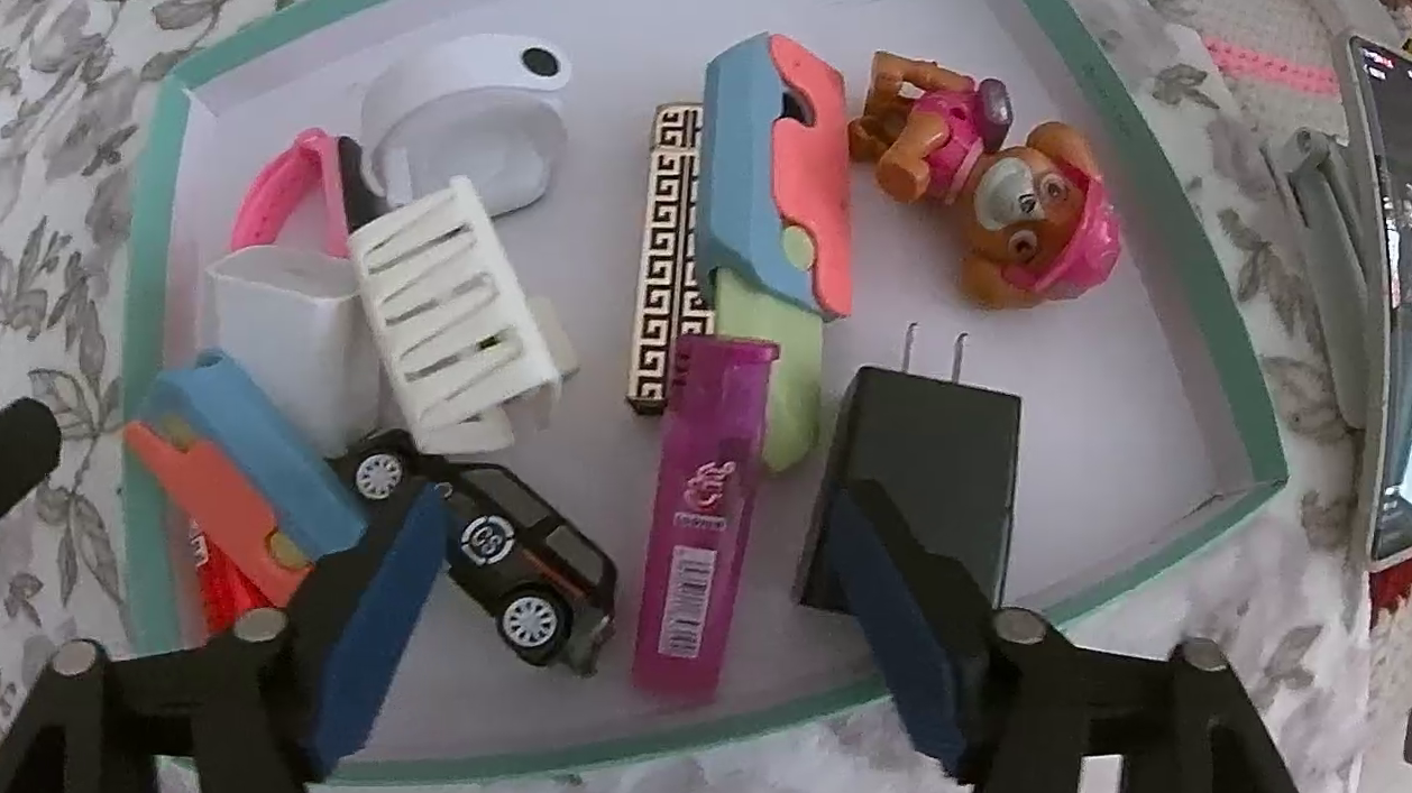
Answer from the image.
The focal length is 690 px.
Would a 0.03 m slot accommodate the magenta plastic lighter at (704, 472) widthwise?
yes
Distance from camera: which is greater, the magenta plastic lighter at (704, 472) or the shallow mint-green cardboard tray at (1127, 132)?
The shallow mint-green cardboard tray is further.
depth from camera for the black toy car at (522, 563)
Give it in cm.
13 cm.
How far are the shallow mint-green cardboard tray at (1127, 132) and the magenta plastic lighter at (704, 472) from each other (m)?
~0.15 m
